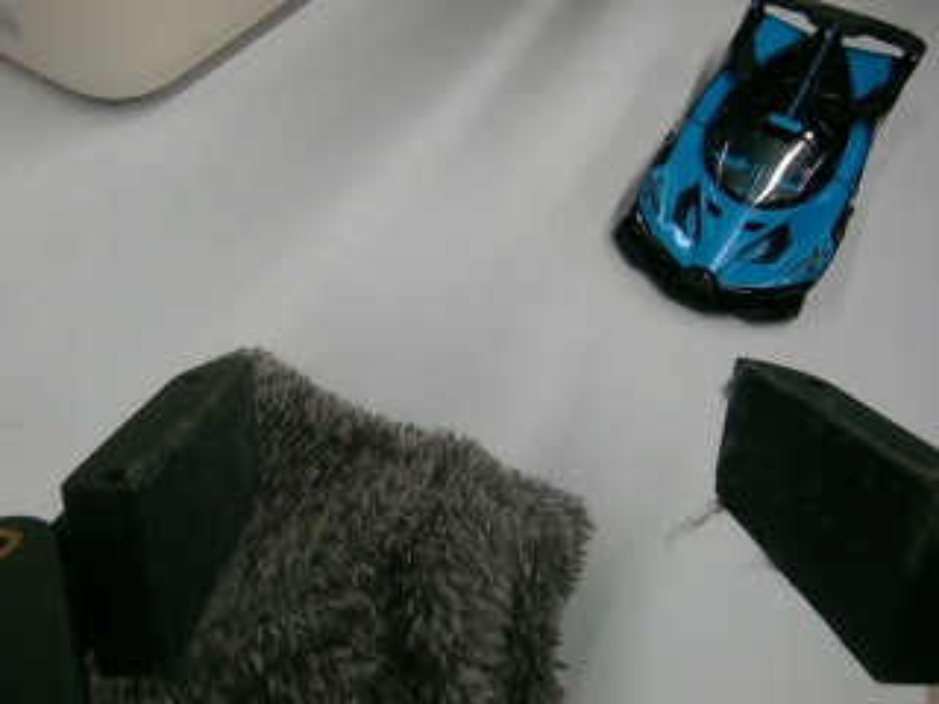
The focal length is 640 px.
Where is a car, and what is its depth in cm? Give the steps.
Position in the image: (735, 224)
Edges: (685, 114), (855, 195)
Span in the image = sqrt((855 - 685)**2 + (195 - 114)**2) = 188 px
True span ~ 6.5 cm
Depth = focal length * true span / span in the image = 640 * 6.5 / 188 = 22.1 cm
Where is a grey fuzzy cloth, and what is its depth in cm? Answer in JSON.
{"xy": [400, 576], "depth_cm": 13.6}
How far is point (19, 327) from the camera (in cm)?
20.8
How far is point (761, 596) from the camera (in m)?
0.17
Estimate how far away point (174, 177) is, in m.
0.24
